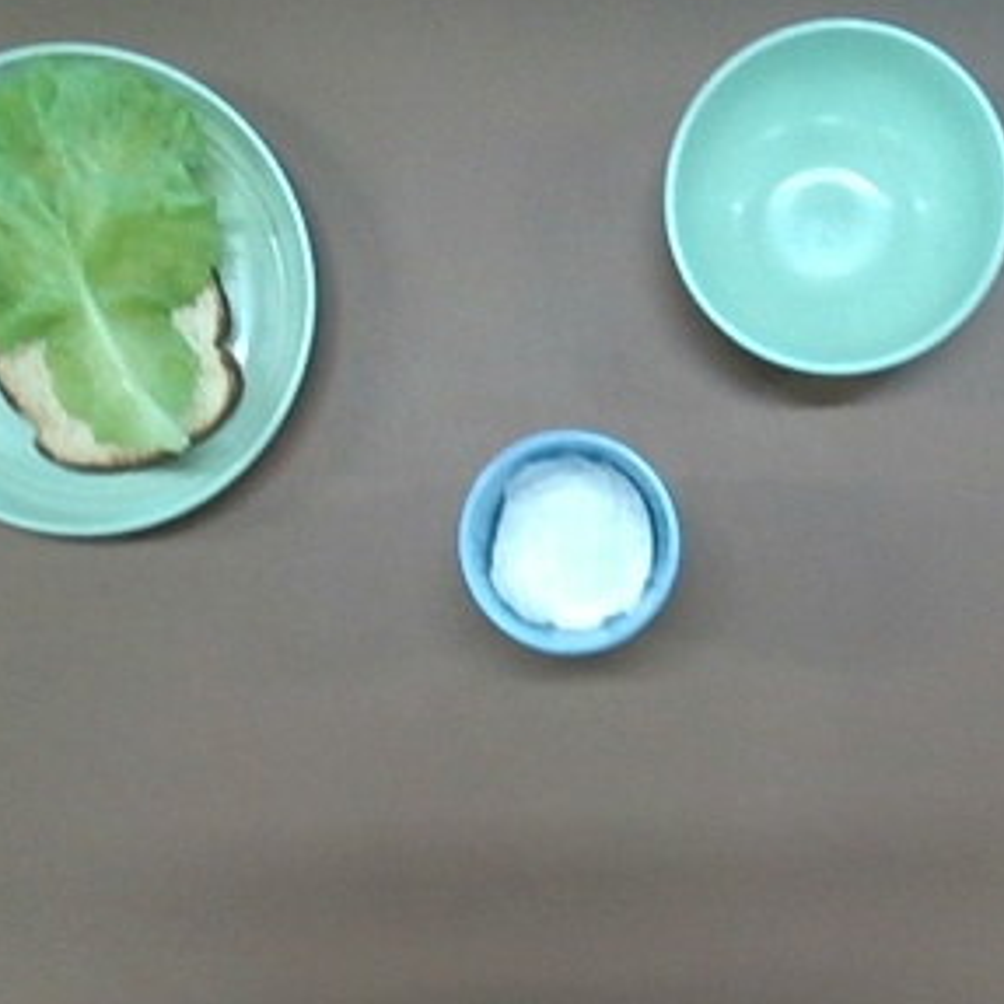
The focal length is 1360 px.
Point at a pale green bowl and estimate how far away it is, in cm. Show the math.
Location: (844, 183)
Endpoints: (839, 19), (839, 372)
Span in pixels = 372 − 19 = 353 px
Actual span ≈ 13.4 cm
Depth = focal length × actual span / span in pixels = 1360 × 13.4 / 353 = 51.6 cm
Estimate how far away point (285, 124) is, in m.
0.58
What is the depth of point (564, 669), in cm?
59.5
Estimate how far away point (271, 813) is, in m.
0.60
